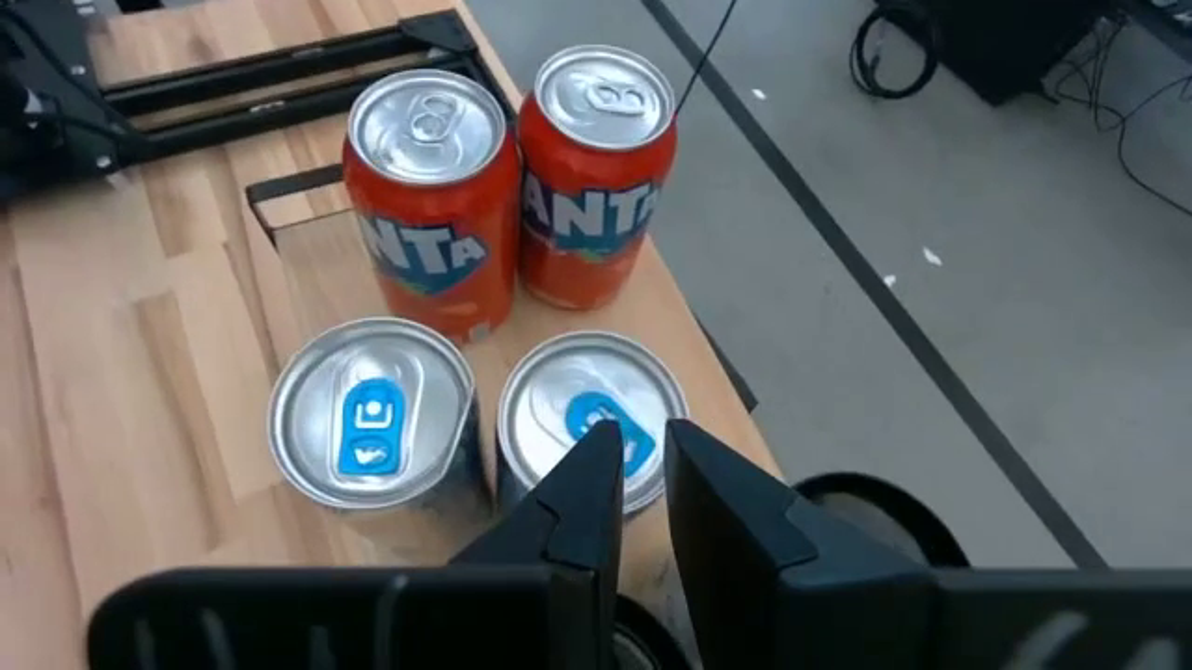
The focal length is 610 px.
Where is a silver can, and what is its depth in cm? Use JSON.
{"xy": [375, 434], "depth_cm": 15.2}
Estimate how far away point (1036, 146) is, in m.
1.969
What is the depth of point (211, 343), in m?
0.442
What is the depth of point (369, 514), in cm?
14.9
